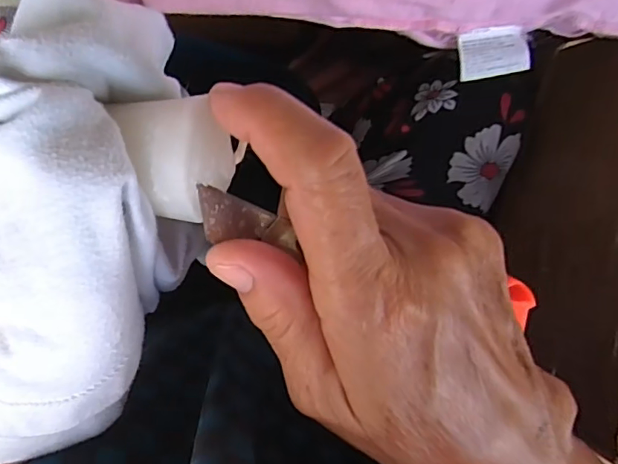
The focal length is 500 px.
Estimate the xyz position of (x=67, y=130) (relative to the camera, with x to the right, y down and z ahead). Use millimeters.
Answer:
(-65, -28, 126)

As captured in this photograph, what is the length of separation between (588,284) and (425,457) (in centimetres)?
23.0

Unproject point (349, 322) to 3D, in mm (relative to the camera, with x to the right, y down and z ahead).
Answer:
(9, 24, 134)

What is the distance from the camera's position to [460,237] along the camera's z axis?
15.7cm

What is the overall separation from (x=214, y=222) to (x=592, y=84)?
0.330 m

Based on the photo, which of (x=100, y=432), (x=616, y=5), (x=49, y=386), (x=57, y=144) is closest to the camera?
(x=57, y=144)

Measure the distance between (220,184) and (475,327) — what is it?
0.082 metres

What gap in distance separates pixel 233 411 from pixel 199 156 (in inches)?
3.75

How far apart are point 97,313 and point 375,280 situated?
0.257 feet

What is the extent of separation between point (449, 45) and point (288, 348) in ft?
0.719

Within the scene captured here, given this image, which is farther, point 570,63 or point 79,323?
point 570,63

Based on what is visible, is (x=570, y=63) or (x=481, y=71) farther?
(x=570, y=63)

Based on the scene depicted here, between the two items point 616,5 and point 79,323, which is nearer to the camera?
point 79,323

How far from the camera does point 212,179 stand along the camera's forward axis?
0.144m

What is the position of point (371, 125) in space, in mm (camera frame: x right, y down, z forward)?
(47, -87, 428)

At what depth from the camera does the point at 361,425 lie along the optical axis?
14.6cm

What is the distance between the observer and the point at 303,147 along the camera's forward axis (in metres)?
0.125

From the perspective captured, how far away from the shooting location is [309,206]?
0.421 feet

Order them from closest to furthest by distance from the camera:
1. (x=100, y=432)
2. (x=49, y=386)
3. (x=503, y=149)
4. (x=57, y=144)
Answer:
(x=57, y=144) < (x=49, y=386) < (x=100, y=432) < (x=503, y=149)

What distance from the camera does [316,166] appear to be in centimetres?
12.5

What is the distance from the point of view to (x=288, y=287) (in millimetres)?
141

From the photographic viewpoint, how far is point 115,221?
0.424 ft

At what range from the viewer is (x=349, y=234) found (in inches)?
5.09
